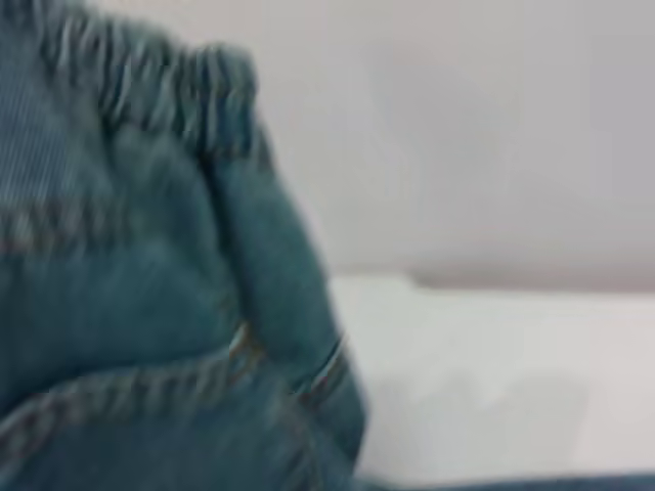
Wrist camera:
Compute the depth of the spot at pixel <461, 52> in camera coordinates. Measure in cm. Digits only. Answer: 41.4
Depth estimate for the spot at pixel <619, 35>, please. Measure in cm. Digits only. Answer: 36.2
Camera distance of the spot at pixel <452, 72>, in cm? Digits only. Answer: 42.5
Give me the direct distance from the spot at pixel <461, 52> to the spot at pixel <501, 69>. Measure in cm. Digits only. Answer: 3.0
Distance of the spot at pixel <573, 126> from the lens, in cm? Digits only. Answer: 40.4
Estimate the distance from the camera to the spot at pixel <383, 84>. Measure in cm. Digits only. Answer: 46.2
